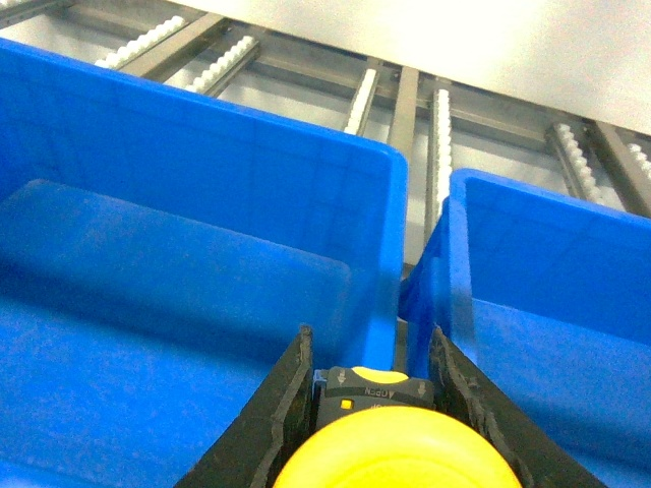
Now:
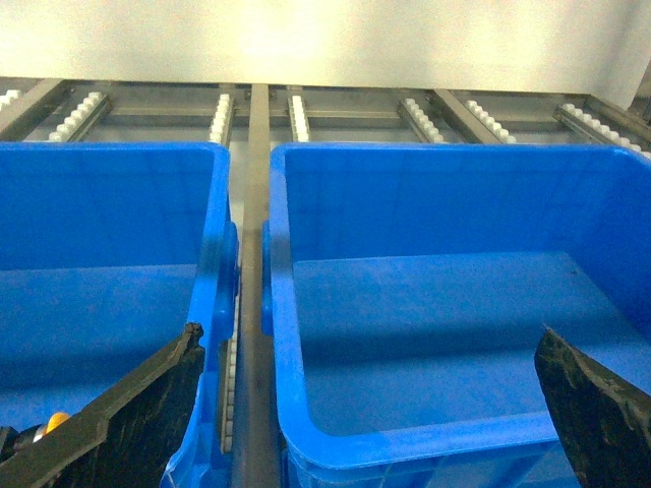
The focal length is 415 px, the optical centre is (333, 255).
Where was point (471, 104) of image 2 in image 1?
[634, 148]
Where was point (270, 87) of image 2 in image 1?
[419, 75]
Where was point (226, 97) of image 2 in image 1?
[373, 73]
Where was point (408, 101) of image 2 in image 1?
[562, 126]
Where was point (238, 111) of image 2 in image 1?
[380, 90]
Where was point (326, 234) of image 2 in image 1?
hidden
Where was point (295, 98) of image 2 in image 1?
[442, 92]
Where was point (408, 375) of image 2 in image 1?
hidden
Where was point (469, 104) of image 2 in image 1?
[631, 148]
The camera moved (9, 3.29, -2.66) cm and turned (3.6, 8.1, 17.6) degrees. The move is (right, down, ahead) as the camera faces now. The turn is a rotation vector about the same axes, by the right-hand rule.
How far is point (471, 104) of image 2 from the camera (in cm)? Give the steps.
In image 1: (634, 148)
Lens distortion: small
Without the rotation = (634, 148) rotated by (-3.6, -8.1, -17.6) degrees = (512, 113)
Parallax in x = 512 - 471 = 41 px
Pixels from centre = 512 - 333 = 179 px
Depth = (focal length * move right - pixels from centre * move ahead) / parallax = (415 * 9 - 179 * (-2.66)) / 41 = (3735 - (-476.14)) / 41 = 4211.14 / 41 = 102.7 cm
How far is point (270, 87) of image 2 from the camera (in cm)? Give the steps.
In image 1: (419, 75)
Lens distortion: small
Without the rotation = (419, 75) rotated by (-3.6, -8.1, -17.6) degrees = (307, 98)
Parallax in x = 307 - 270 = 37 px
Pixels from centre = 307 - 333 = -26 px
Depth = (focal length * move right - pixels from centre * move ahead) / parallax = (415 * 9 - (-26) * (-2.66)) / 37 = (3735 - 69.16) / 37 = 3665.84 / 37 = 99.1 cm
